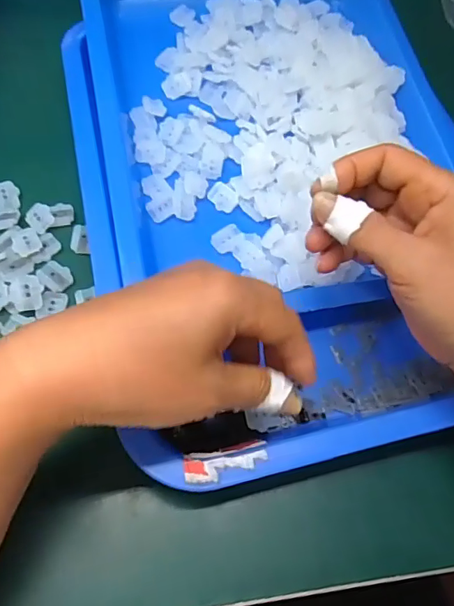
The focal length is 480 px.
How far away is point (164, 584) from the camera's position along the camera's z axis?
25.2 cm

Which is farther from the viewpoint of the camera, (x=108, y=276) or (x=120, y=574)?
(x=108, y=276)

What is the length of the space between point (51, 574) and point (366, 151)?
26.4cm

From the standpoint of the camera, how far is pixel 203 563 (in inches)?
10.11

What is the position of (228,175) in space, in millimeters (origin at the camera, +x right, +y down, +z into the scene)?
(1, -95, 353)

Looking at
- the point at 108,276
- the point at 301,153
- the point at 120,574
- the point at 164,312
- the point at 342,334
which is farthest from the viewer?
the point at 301,153

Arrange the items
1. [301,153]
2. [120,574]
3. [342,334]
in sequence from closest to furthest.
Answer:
[120,574], [342,334], [301,153]

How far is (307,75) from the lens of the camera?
0.380 m

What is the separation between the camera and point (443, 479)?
0.269 meters

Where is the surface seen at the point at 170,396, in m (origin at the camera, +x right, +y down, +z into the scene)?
(-0.022, 0.037, 0.191)

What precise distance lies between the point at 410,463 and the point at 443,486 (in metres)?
0.023

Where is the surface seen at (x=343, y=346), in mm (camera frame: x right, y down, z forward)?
(77, 29, 318)

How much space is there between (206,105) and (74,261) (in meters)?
0.162

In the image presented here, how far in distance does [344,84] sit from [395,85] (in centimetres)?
4.7

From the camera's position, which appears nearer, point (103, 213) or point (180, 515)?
point (180, 515)

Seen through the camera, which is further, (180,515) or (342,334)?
(342,334)

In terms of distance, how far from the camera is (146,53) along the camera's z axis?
0.389 m

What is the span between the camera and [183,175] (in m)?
0.348

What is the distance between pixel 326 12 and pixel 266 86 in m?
0.133

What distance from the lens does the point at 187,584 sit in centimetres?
25.3

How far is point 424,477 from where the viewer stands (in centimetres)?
26.8

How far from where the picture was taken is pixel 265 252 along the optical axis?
0.329 metres

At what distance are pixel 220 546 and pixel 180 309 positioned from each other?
0.471 feet
